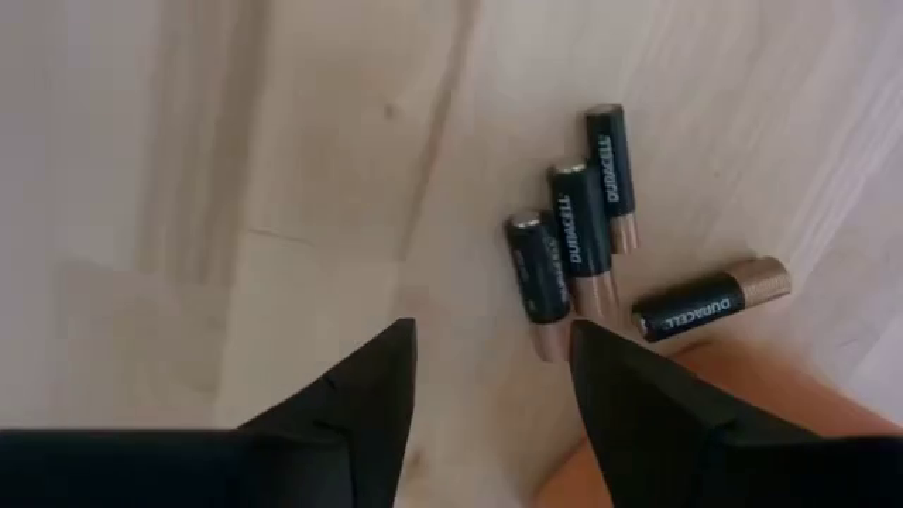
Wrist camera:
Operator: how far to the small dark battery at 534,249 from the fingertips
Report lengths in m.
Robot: 0.034
